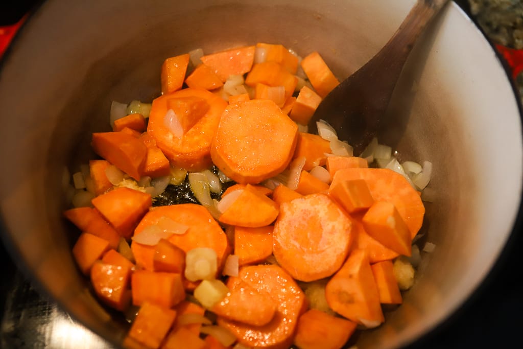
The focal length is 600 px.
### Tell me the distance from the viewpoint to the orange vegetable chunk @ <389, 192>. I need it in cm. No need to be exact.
35

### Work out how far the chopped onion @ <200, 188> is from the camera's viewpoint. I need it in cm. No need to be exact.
36

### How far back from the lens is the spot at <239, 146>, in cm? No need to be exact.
36

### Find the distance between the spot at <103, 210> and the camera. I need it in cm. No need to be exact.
33

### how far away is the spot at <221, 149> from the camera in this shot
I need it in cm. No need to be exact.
36

